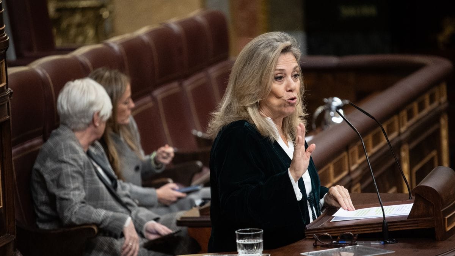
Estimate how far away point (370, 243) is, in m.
8.089
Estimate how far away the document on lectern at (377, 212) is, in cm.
827.4
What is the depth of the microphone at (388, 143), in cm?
834.8
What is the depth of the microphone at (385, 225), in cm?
810.1
